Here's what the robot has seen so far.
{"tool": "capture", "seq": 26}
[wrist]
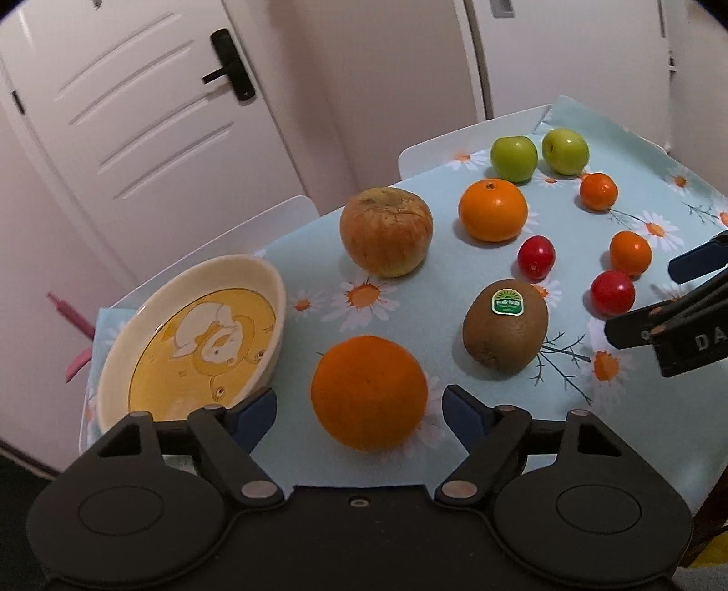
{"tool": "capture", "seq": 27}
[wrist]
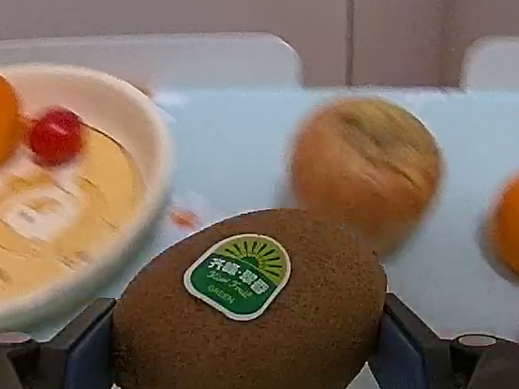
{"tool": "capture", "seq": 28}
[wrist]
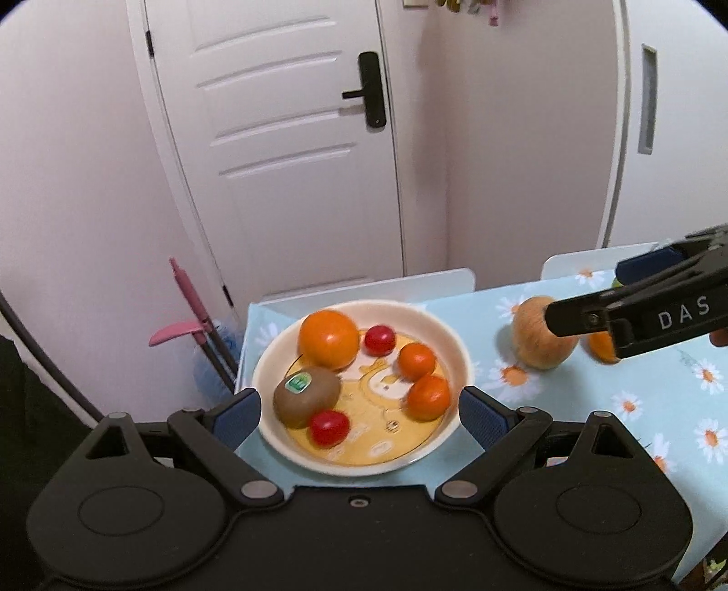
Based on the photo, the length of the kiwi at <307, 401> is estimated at 65mm.
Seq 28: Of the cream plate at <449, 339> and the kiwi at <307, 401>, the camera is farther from the cream plate.
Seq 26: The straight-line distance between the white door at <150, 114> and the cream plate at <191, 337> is 990mm.
